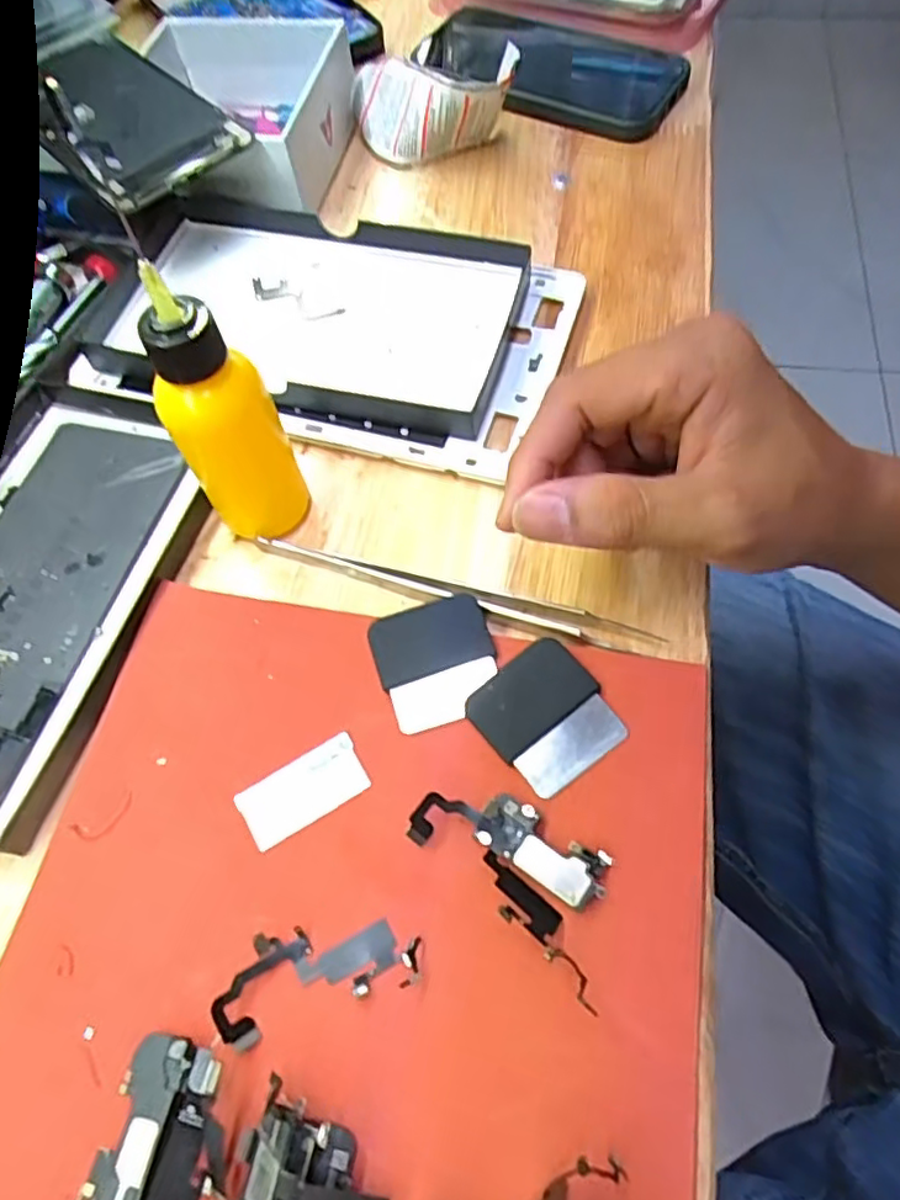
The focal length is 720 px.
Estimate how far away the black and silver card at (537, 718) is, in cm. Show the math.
Edge pixels: (503, 666), (589, 770)
Actual span ≈ 4.3 cm
Span in the image = sqrt((589 - 503)^2 + (770 - 666)^2) = 135 px
Depth = focal length * actual span / span in the image = 720 * 4.3 / 135 = 22.9 cm
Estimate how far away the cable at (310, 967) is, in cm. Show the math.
Edge pixels: (212, 1020), (420, 937)
Actual span ≈ 6.2 cm
Span in the image = sqrt((420 - 212)^2 + (1020 - 937)^2) = 224 px
Depth = focal length * actual span / span in the image = 720 * 6.2 / 224 = 19.9 cm
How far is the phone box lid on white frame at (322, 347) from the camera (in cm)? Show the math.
Edge pixels: (124, 282), (552, 383)
Actual span ≈ 19.0 cm
Span in the image = sqrt((552 - 124)^2 + (383 - 282)^2) = 440 px
Depth = focal length * actual span / span in the image = 720 * 19.0 / 440 = 31.1 cm
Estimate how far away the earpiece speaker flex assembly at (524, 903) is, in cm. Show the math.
Edge pixels: (408, 825), (596, 1010)
Actual span ≈ 7.6 cm
Span in the image = sqrt((596 - 408)^2 + (1010 - 825)^2) = 264 px
Depth = focal length * actual span / span in the image = 720 * 7.6 / 264 = 20.7 cm
